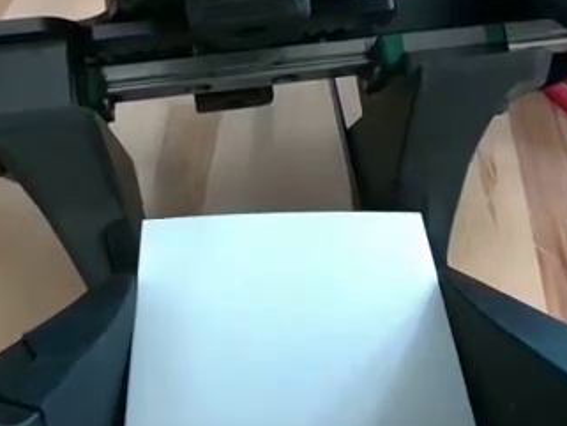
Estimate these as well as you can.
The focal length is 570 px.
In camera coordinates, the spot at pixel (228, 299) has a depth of nine centimetres.
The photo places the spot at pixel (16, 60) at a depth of eleven centimetres.
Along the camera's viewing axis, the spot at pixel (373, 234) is ten centimetres out.
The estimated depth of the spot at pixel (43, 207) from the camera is twelve centimetres.
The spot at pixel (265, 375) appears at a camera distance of eight centimetres.
